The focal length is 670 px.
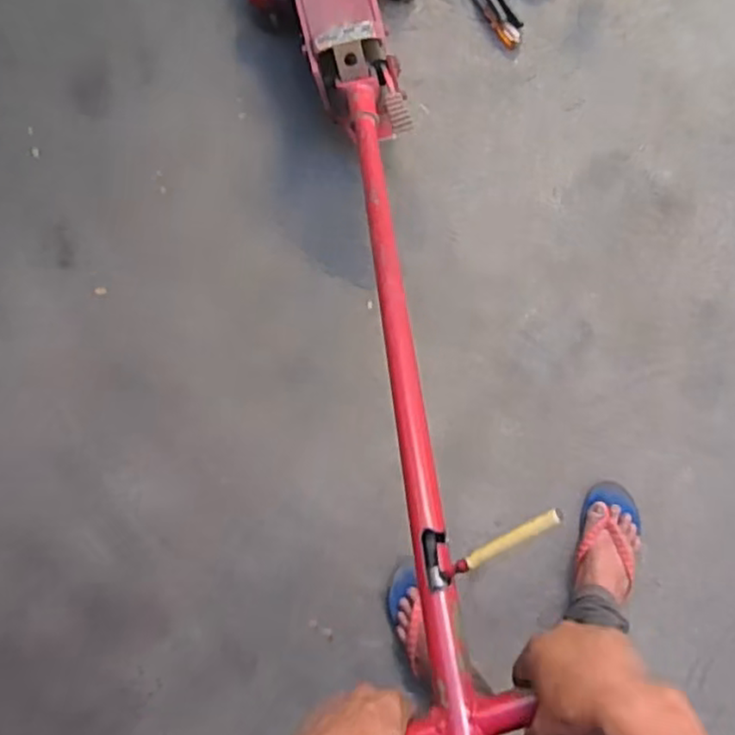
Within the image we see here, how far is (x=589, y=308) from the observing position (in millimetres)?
1205

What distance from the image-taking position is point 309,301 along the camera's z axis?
126.6 cm

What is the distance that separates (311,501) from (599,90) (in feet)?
3.119

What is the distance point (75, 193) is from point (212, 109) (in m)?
0.302

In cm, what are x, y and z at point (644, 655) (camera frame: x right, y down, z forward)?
(48.1, 48.2, 116.2)

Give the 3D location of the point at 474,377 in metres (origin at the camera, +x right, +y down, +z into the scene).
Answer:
(0.202, 0.013, 1.218)

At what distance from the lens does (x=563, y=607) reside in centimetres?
116.9

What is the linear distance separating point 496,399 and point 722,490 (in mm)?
435

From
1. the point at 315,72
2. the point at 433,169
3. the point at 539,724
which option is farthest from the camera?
the point at 433,169

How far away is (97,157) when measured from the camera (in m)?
1.361

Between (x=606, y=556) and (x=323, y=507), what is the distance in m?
0.499

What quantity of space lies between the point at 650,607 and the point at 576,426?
1.070 ft

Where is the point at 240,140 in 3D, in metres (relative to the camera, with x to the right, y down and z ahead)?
(-0.238, -0.450, 1.308)

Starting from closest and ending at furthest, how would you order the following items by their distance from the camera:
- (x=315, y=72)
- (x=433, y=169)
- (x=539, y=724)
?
(x=539, y=724) → (x=315, y=72) → (x=433, y=169)

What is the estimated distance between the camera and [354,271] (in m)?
1.251

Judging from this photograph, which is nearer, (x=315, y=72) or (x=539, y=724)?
(x=539, y=724)

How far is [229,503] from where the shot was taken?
1297 mm

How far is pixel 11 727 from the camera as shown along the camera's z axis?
4.330 ft

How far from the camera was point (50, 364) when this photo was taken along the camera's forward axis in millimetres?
1344

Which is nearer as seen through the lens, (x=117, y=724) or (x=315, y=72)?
(x=315, y=72)

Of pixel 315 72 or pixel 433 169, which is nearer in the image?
pixel 315 72

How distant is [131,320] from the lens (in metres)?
1.331

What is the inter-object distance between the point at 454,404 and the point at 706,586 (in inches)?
21.26
